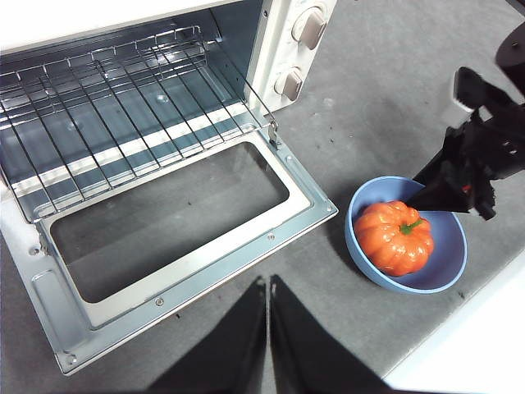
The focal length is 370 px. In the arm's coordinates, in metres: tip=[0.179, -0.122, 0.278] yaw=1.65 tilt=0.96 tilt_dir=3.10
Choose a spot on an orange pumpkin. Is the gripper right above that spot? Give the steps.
Orange pumpkin: at (395, 236)
Where the gripper would land: (220, 389)
Offset right in the picture ≈ 0.172 m
Offset up in the picture ≈ 0.143 m
Picture right, in the arm's axes = (cos(yaw), sin(yaw)) = (cos(1.65), sin(1.65)) = (-0.079, 0.997)
Picture up, in the arm's axes = (-sin(yaw), cos(yaw)) = (-0.997, -0.079)
Move = offset right × picture right + offset up × picture up = 0.172 × (-0.079, 0.997) + 0.143 × (-0.997, -0.079) = (-0.156, 0.160) m
New position = tip + move = (0.179, -0.122) + (-0.156, 0.160) = (0.023, 0.038) m
Length of the move = √((-0.156)² + 0.160²) = 0.223 m
Lined up (within 0.02 m)? 0.223 ≥ 0.02, so no
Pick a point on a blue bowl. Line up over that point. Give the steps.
Blue bowl: at (450, 263)
Where the gripper would land: (220, 389)
Offset right in the picture ≈ 0.235 m
Offset up in the picture ≈ 0.122 m
Picture right, in the arm's axes = (cos(yaw), sin(yaw)) = (cos(1.65), sin(1.65)) = (-0.079, 0.997)
Picture up, in the arm's axes = (-sin(yaw), cos(yaw)) = (-0.997, -0.079)
Move = offset right × picture right + offset up × picture up = 0.235 × (-0.079, 0.997) + 0.122 × (-0.997, -0.079) = (-0.140, 0.225) m
New position = tip + move = (0.179, -0.122) + (-0.140, 0.225) = (0.039, 0.103) m
Length of the move = √((-0.140)² + 0.225²) = 0.265 m
Lined up before moving (within 0.02 m)? 0.265 ≥ 0.02, so no
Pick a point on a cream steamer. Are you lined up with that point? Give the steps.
Cream steamer: at (279, 34)
Where the gripper would land: (220, 389)
Offset right in the picture ≈ 0.025 m
Offset up in the picture ≈ 0.292 m
Picture right, in the arm's axes = (cos(yaw), sin(yaw)) = (cos(1.65), sin(1.65)) = (-0.079, 0.997)
Picture up, in the arm's axes = (-sin(yaw), cos(yaw)) = (-0.997, -0.079)
Move = offset right × picture right + offset up × picture up = 0.025 × (-0.079, 0.997) + 0.292 × (-0.997, -0.079) = (-0.293, 0.002) m
New position = tip + move = (0.179, -0.122) + (-0.293, 0.002) = (-0.114, -0.120) m
Length of the move = √((-0.293)² + 0.002²) = 0.293 m
Lined up (within 0.02 m)? 0.293 ≥ 0.02, so no
